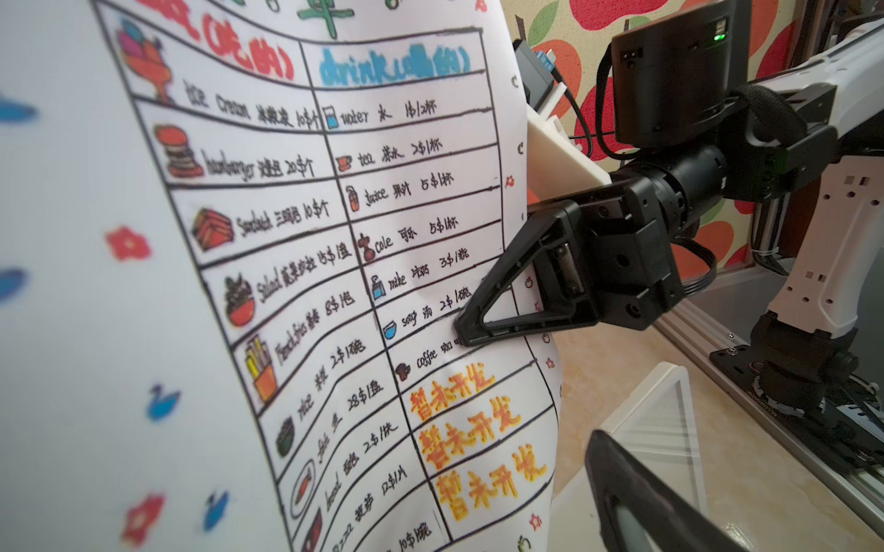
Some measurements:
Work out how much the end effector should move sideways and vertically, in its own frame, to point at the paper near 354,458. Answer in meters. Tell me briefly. It's 0.032 meters to the left and 0.030 meters down.
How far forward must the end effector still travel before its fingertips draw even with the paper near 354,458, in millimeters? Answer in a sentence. The remaining forward travel before the fingers are even with the paper near 354,458 is 16 millimeters.
